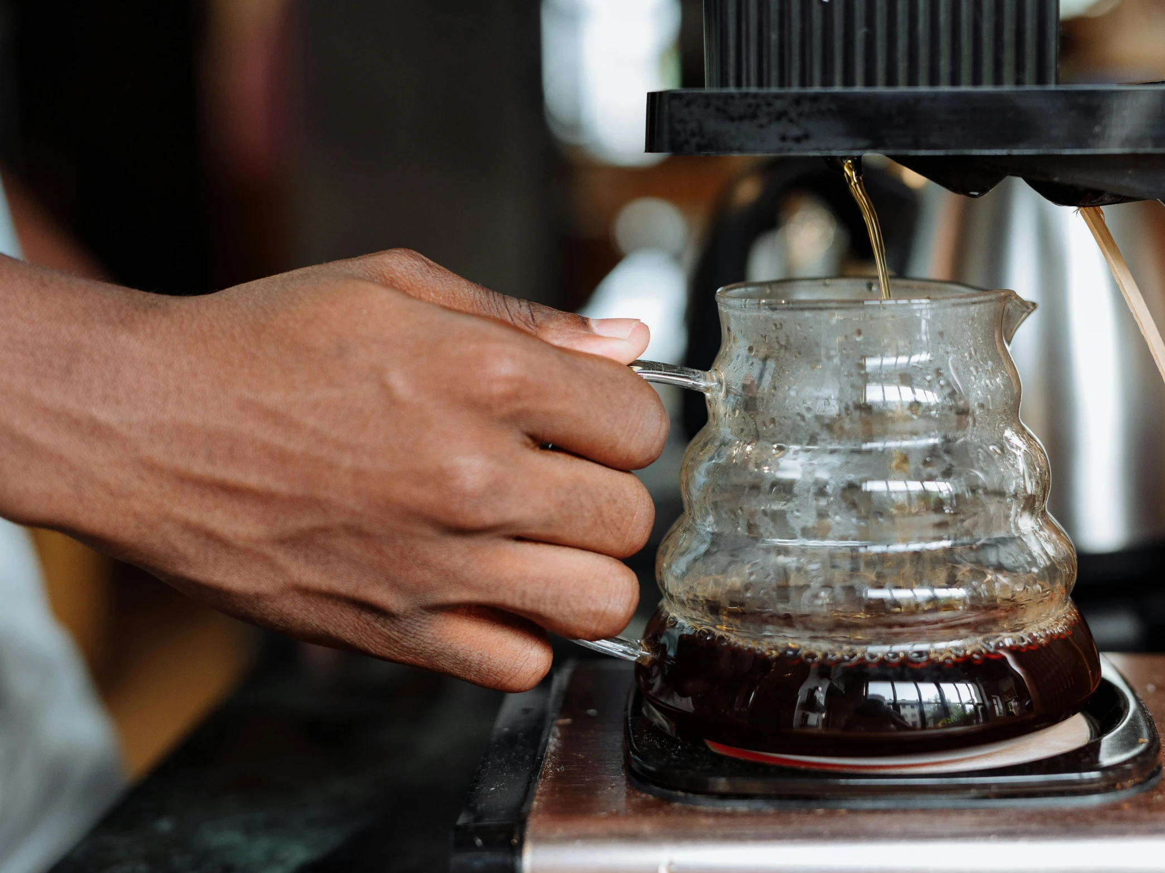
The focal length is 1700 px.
* **range to the glass carafe:** 438 mm
* **3D dist the point at <941, 643> to the glass carafe at <865, 530>:** 34 mm
* **camera range to the point at <840, 466>:** 442 mm
* **3D distance between the point at <115, 347> and the point at <840, 466>:** 189 mm
* **the point at <115, 347> depth from viewpoint:** 436 mm
* **the point at <941, 643> depth from viewpoint:** 430 mm
